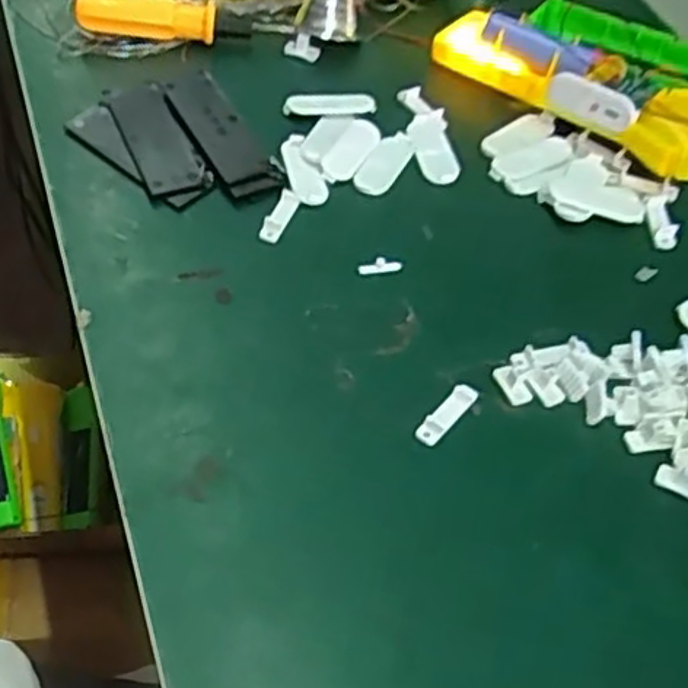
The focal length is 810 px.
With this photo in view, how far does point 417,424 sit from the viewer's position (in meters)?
0.363

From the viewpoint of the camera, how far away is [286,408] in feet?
1.185

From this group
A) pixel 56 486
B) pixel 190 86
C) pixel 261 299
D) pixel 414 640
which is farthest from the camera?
pixel 56 486

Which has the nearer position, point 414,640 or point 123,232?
point 414,640

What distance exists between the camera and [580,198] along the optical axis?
1.544ft

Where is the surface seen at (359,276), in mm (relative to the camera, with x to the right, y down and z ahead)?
(5, -30, 425)

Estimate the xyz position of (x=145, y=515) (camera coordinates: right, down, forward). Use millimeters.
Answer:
(-80, 68, 313)

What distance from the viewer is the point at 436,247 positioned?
448 millimetres

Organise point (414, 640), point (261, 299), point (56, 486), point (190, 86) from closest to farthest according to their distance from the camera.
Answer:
point (414, 640) → point (261, 299) → point (190, 86) → point (56, 486)

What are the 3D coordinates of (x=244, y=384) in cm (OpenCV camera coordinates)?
(-4.5, 1.8, 36.6)

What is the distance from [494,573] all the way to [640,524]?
0.226 feet

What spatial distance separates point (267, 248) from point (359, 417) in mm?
112

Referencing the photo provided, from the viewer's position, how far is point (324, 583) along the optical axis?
310 mm

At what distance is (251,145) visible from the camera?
1.545 feet

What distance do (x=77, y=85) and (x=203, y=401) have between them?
0.801 feet

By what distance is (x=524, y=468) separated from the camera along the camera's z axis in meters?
0.360

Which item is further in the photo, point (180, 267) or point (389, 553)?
point (180, 267)

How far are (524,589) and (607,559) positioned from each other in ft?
0.125

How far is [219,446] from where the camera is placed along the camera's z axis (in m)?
0.343

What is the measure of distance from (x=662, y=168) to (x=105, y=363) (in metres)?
0.313

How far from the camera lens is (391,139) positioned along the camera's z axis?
494 millimetres

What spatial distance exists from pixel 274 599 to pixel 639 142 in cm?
32.6

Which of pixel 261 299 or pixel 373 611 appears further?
pixel 261 299
